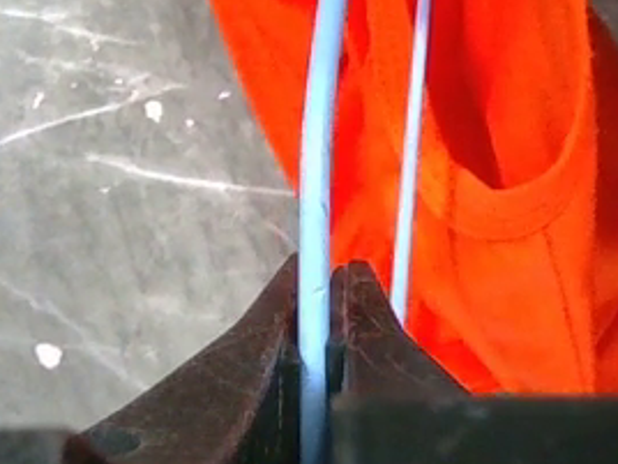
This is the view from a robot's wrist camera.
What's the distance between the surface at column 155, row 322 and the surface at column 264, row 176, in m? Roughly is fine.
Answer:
about 0.07 metres
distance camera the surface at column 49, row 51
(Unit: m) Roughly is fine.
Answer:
about 0.37 metres
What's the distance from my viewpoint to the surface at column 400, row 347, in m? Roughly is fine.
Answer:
about 0.11 metres
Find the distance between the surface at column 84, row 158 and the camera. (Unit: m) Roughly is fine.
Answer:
about 0.37 metres
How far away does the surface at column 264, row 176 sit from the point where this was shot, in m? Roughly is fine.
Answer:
about 0.38 metres
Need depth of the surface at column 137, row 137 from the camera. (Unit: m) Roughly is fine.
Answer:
about 0.37 metres
